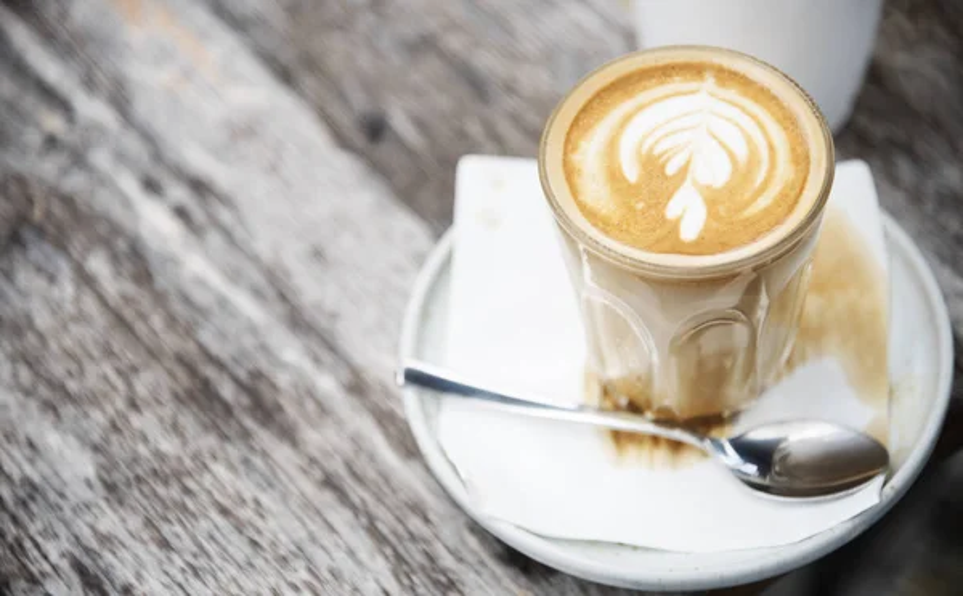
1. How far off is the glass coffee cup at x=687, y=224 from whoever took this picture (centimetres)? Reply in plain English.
Along the camera's viewing axis, the glass coffee cup at x=687, y=224 is 44.4cm out.
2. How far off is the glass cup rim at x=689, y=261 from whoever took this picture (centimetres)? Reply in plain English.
Along the camera's viewing axis, the glass cup rim at x=689, y=261 is 43.3cm out.
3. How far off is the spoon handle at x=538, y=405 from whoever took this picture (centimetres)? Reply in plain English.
Along the camera's viewing axis, the spoon handle at x=538, y=405 is 48.7cm out.
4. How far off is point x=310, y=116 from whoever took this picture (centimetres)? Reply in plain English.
Along the camera's viewing axis, point x=310, y=116 is 58.8cm out.
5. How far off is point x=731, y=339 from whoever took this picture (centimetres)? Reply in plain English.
Along the camera's viewing axis, point x=731, y=339 is 46.6cm out.
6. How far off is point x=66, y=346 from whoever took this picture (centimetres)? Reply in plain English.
Along the camera's viewing axis, point x=66, y=346 is 53.8cm out.
